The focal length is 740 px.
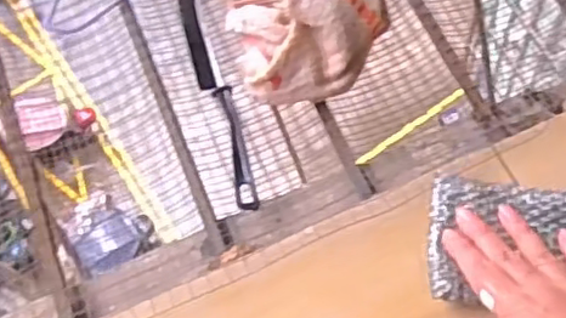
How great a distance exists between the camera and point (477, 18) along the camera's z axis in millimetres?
582

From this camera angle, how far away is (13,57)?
23.65 inches

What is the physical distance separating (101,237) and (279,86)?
166mm

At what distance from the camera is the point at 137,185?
55.3 cm

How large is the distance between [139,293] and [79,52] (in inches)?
7.94

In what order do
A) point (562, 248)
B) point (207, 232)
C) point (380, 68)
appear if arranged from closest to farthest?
1. point (562, 248)
2. point (207, 232)
3. point (380, 68)

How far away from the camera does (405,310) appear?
18.66 inches

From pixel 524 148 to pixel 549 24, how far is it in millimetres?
132

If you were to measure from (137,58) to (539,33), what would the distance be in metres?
0.324

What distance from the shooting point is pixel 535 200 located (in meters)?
0.482

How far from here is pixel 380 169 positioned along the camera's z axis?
1.773 feet

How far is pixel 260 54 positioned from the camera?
539mm

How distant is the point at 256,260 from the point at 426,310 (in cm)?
11.5

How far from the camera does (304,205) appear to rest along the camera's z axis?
1.756 ft

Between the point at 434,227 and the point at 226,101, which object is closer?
the point at 434,227

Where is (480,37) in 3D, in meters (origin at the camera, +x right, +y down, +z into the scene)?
(0.159, -0.098, 0.578)

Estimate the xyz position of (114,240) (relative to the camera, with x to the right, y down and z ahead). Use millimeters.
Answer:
(-118, 57, 533)

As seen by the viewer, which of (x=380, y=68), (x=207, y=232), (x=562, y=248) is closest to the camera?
(x=562, y=248)

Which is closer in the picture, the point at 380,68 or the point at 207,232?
the point at 207,232

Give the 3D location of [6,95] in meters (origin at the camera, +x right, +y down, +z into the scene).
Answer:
(-0.212, -0.050, 0.585)

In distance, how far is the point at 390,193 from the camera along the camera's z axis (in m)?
0.502

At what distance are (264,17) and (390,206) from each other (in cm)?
16.9

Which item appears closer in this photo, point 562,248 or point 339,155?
point 562,248
